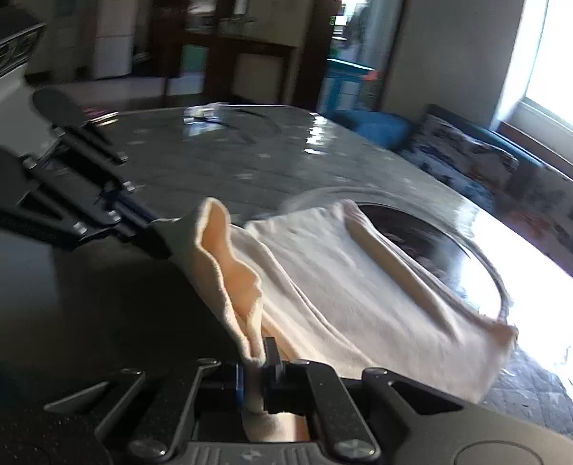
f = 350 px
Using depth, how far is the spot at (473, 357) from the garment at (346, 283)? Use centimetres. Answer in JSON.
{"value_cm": 14.7}
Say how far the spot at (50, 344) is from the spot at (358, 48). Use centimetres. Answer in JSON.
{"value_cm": 456.0}
